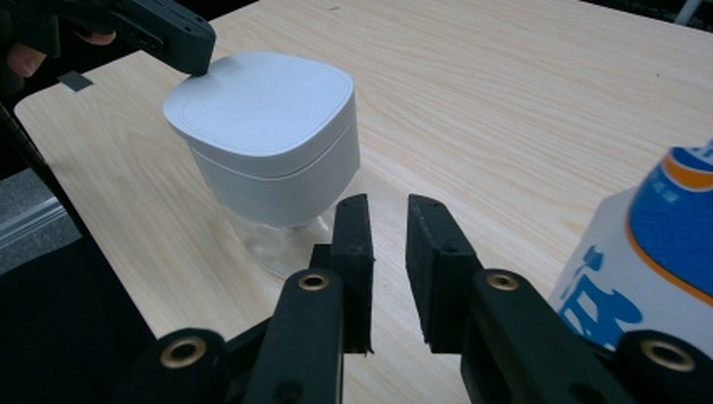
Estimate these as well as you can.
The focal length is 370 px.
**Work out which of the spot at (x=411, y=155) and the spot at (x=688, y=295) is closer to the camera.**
The nearer to the camera, of the spot at (x=411, y=155) and the spot at (x=688, y=295), is the spot at (x=688, y=295).

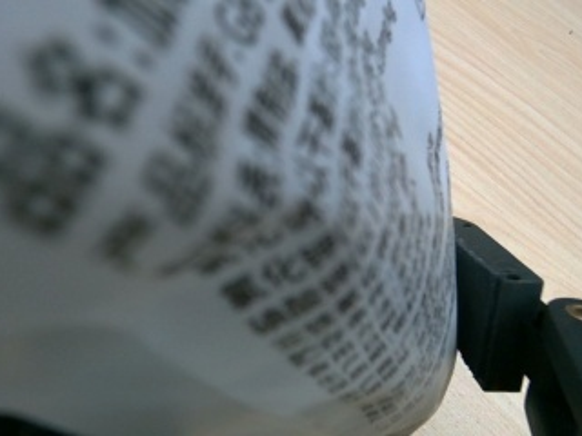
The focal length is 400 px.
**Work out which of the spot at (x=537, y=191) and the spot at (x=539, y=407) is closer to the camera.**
The nearer to the camera, of the spot at (x=537, y=191) and the spot at (x=539, y=407), is the spot at (x=539, y=407).

